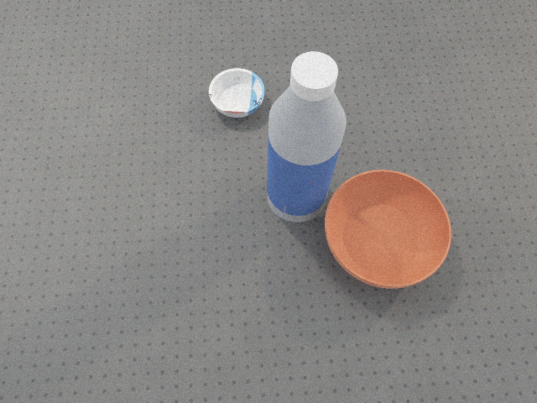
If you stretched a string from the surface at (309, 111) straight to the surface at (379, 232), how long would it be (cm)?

About 17.3cm.

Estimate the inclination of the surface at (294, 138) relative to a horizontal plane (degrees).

About 67 degrees.

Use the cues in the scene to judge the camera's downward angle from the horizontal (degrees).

About 65 degrees.

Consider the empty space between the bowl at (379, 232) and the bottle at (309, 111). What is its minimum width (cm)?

About 0.6cm.

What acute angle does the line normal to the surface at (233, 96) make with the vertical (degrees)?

About 0 degrees.

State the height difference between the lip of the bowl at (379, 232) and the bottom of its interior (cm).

About 3.0cm.

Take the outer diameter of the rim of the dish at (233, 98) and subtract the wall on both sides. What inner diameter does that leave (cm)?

About 5.1cm.

